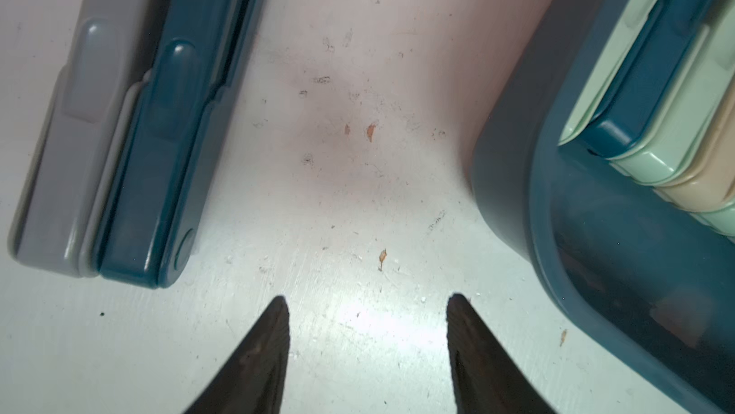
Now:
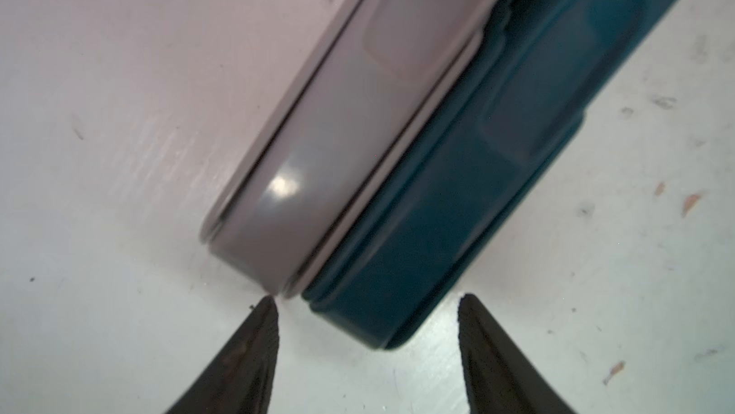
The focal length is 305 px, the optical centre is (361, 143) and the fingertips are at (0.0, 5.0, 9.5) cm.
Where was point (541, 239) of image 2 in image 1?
[287, 187]
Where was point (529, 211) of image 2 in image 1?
[270, 171]
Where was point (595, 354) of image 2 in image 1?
[363, 252]
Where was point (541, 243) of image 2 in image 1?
[289, 190]
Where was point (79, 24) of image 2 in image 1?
out of view
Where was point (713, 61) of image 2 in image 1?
[339, 49]
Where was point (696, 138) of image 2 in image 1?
[353, 93]
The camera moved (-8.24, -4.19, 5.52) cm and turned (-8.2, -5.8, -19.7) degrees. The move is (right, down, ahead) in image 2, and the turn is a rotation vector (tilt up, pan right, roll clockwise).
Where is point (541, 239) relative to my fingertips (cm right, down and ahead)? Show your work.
Match in image 1: (287, 187)
Lens distortion: small
Corrected for the turn = (287, 187) rotated by (8.2, 5.8, 19.7) degrees = (316, 122)
Shift in x = 316 - 541 = -225 px
Pixels from centre = 316 - 361 = -45 px
Depth = (focal length * move right - pixels from centre * move ahead) / shift = (305 * (-8.24) - (-45) * 5.52) / (-225) = (-2513.2 - (-248.4)) / (-225) = -2264.8 / (-225) = 10.1 cm
Right of the camera: about 6.0 cm
Down from the camera: about 2.9 cm
From the fingertips = (right, down, depth) - fingertips = (6.0, 2.9, 10.1) - (0.0, 5.0, 9.5) = (6.0, -2.1, 0.6) cm
Would closing now pinch that exact spot? no
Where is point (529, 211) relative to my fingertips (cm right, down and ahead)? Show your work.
Match in image 1: (270, 171)
Lens distortion: small
Corrected for the turn = (270, 171) rotated by (8.2, 5.8, 19.7) degrees = (305, 101)
Shift in x = 305 - 529 = -224 px
Pixels from centre = 305 - 361 = -56 px
Depth = (focal length * move right - pixels from centre * move ahead) / shift = (305 * (-8.24) - (-56) * 5.52) / (-224) = (-2513.2 - (-309.12)) / (-224) = -2204.08 / (-224) = 9.8 cm
Right of the camera: about 5.4 cm
Down from the camera: about 2.0 cm
From the fingertips = (right, down, depth) - fingertips = (5.4, 2.0, 9.8) - (0.0, 5.0, 9.5) = (5.4, -3.0, 0.3) cm
Would closing now pinch that exact spot? no
